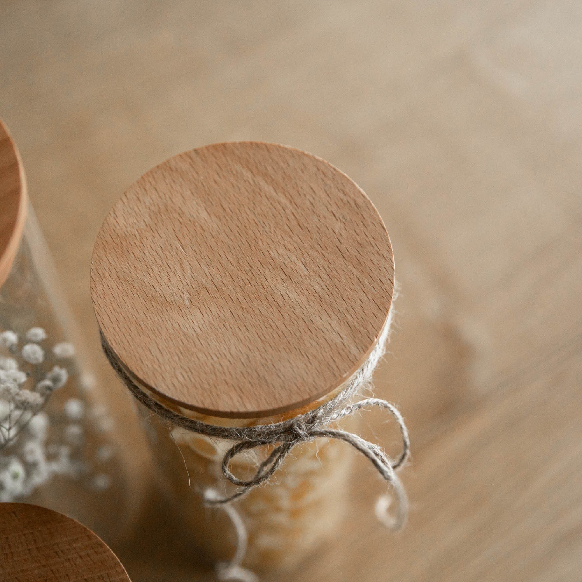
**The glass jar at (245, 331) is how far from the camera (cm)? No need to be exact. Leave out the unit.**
23

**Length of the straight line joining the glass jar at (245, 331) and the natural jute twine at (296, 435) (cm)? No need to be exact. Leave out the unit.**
3

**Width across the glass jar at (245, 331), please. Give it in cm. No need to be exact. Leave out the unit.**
7

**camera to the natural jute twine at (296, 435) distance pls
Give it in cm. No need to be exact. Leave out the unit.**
23

